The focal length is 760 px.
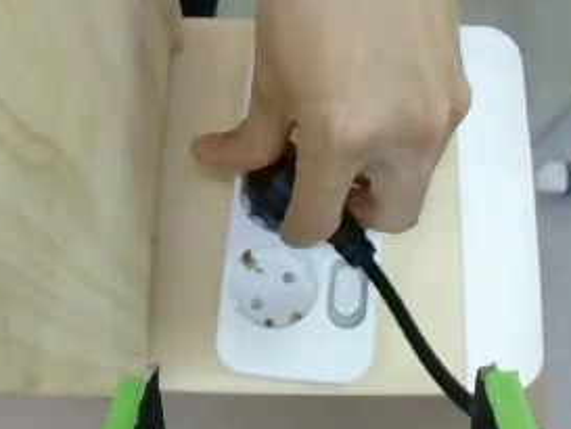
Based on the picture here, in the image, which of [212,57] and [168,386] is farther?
[212,57]

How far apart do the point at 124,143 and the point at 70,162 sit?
0.076m

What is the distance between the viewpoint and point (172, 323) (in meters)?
0.363

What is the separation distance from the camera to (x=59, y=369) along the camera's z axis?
0.208 meters

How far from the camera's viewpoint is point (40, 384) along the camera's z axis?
7.43 inches

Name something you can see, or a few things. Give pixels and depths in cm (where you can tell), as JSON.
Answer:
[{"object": "small white power strip", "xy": [295, 291], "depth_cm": 32.8}, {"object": "cord", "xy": [404, 321]}]

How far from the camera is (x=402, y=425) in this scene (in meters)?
0.404

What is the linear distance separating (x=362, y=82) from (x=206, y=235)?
147mm

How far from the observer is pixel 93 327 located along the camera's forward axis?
249mm

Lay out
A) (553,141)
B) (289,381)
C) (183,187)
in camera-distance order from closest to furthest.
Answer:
(289,381) → (183,187) → (553,141)

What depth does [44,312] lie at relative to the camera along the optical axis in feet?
0.639

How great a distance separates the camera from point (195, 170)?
15.22 inches

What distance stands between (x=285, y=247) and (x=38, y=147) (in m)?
0.168

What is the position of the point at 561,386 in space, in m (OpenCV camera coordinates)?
(0.498, 0.312, 1.287)

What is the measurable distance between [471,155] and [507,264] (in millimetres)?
60

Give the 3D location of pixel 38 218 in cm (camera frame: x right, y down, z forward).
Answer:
(-6.3, 0.1, 18.6)

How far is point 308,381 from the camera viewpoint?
13.20 inches

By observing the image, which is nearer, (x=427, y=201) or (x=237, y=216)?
(x=237, y=216)
